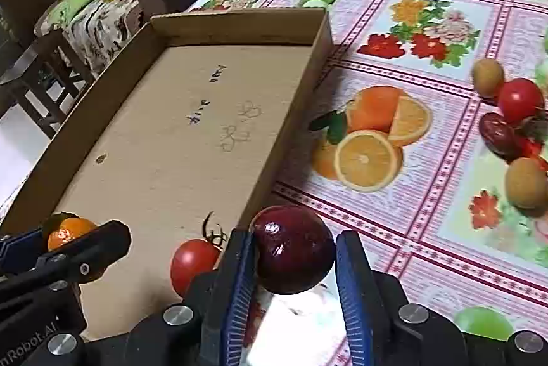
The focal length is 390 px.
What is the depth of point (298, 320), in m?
0.191
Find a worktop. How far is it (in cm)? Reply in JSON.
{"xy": [472, 275], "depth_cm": 17.9}
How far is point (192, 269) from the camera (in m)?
0.193
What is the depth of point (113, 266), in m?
0.239
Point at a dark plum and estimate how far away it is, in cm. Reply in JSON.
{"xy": [293, 257], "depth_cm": 11.7}
